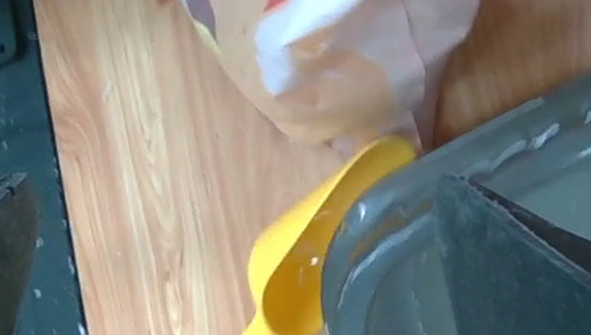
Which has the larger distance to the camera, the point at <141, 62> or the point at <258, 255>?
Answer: the point at <141, 62>
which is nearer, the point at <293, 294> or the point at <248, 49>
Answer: the point at <248, 49>
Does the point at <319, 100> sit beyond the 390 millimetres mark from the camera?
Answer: no
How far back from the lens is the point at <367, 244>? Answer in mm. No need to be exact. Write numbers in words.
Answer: two hundred seventy-one millimetres
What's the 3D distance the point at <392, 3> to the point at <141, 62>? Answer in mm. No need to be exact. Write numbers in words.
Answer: two hundred thirty millimetres
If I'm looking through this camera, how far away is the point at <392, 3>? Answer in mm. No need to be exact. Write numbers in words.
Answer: two hundred sixty-nine millimetres
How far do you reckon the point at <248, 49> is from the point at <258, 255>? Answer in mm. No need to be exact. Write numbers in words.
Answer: one hundred twenty-two millimetres
